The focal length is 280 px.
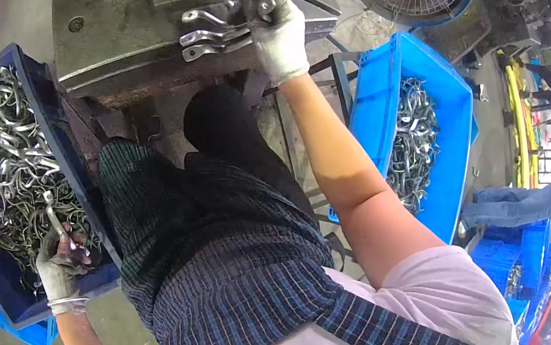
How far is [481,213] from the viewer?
1.551 meters

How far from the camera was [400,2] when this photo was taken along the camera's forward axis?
0.712 meters

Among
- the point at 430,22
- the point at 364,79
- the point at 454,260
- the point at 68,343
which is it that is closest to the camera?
the point at 454,260

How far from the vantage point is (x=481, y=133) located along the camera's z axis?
1.659m

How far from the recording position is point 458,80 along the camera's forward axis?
2.008ft

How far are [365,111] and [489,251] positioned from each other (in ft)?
5.133

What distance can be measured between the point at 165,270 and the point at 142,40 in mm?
340

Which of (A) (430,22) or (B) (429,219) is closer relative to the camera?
(B) (429,219)

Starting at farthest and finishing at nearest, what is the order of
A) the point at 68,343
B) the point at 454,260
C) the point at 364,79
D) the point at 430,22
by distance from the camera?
1. the point at 430,22
2. the point at 364,79
3. the point at 68,343
4. the point at 454,260

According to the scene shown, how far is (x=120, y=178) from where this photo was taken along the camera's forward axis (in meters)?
0.440

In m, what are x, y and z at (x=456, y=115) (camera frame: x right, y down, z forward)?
(0.546, -0.163, 0.683)

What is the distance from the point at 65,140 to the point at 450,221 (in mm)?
973

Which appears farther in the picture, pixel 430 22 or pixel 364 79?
pixel 430 22

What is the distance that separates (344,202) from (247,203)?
182 mm

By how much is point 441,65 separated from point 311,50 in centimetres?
80.1

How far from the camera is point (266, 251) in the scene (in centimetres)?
37.8

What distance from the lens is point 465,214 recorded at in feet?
5.289

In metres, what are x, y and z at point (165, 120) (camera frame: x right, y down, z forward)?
(-0.427, -0.203, 1.007)

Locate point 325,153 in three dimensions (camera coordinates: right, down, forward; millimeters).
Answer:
(60, -23, 330)

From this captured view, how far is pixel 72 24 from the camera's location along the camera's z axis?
0.250m

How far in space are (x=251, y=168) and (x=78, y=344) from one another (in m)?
0.451

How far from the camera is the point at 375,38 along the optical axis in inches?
50.89

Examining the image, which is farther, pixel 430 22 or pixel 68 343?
pixel 430 22
